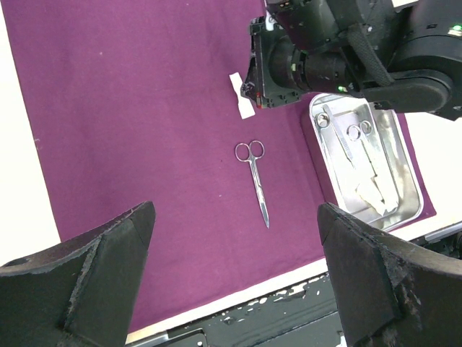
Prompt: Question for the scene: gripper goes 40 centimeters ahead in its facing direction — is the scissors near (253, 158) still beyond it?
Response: no

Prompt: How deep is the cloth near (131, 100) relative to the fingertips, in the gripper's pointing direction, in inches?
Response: 10.2 inches

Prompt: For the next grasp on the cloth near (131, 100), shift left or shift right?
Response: left

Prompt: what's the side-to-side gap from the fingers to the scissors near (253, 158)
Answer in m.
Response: 0.026 meters to the right

